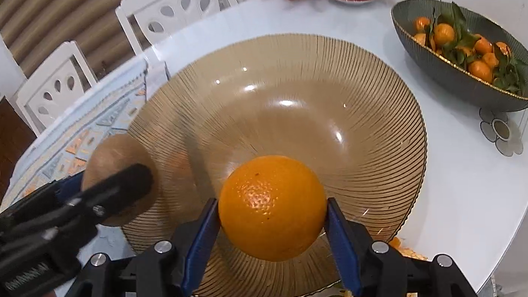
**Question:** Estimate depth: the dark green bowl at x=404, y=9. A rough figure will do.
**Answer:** Looks like 28 cm.

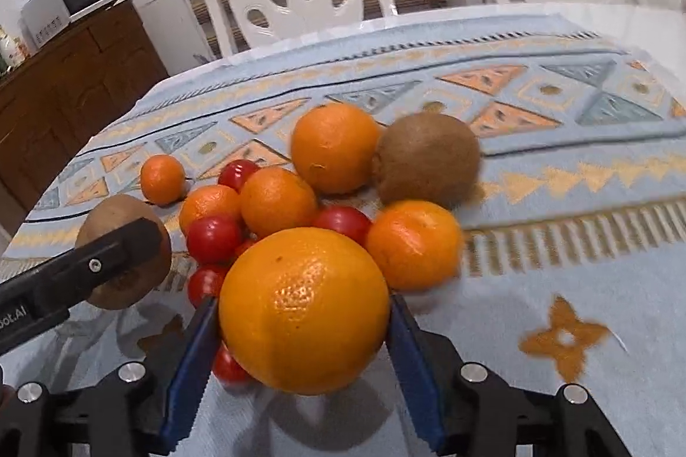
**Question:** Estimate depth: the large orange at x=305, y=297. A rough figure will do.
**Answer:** Looks like 10 cm.

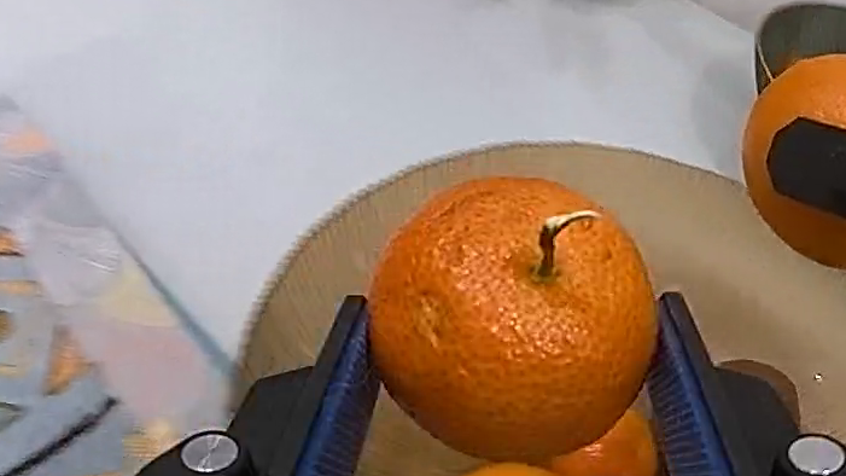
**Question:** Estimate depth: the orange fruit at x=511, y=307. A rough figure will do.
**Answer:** Looks like 10 cm.

